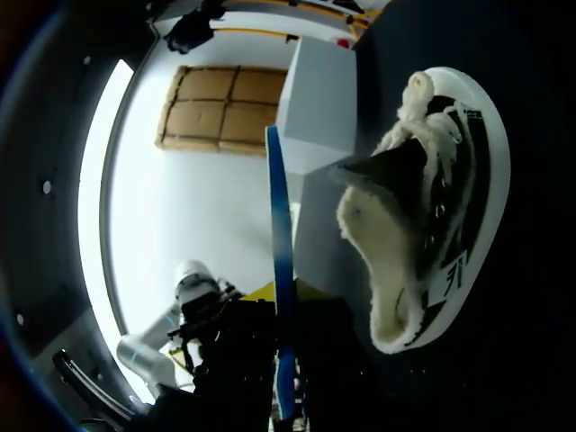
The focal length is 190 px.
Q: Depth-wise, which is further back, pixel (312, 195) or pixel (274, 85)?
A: pixel (274, 85)
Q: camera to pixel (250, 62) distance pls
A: about 1.28 m
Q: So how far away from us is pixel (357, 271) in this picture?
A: about 0.28 m
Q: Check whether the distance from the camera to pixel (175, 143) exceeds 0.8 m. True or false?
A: true
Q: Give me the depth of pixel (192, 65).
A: about 1.28 m
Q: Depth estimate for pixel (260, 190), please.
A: about 1.53 m
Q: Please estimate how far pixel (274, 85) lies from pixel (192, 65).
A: about 0.94 m
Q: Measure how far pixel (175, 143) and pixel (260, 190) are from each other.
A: about 0.81 m
